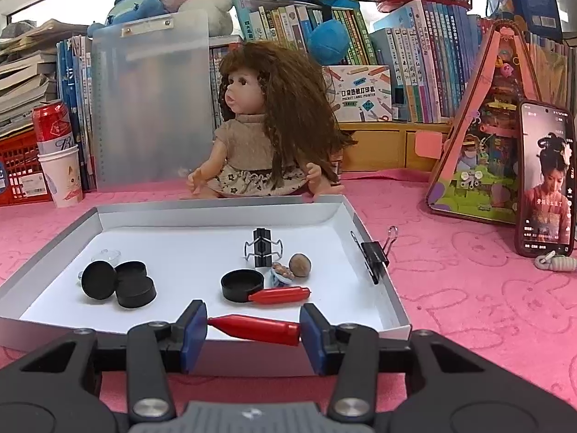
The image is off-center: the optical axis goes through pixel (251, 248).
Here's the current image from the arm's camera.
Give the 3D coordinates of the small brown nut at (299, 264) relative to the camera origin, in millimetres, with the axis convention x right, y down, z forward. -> (39, 32, 283)
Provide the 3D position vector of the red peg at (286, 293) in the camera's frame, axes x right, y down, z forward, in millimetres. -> (25, 51, 252)
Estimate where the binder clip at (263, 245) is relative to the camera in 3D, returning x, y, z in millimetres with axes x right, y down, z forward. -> (9, 17, 298)
